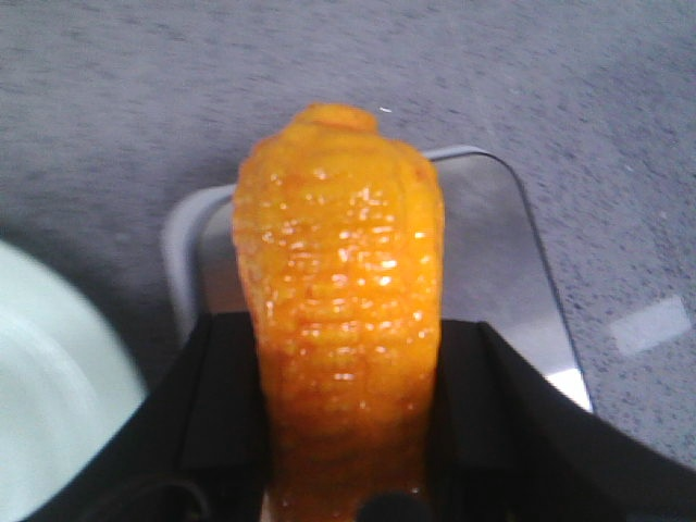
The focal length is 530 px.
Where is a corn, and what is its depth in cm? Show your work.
Position in the image: (337, 218)
Edge pixels: (251, 313), (439, 313)
Apparent size = 439 - 251 = 188 px
Actual size ≈ 3.5 cm
Distance from the camera = focal length · actual size / apparent size = 530 · 3.5 / 188 = 9.9 cm
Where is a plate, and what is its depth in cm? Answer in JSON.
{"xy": [71, 383], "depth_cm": 17.4}
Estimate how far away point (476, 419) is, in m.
0.086
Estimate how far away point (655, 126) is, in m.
0.305
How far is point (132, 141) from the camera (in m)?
0.213
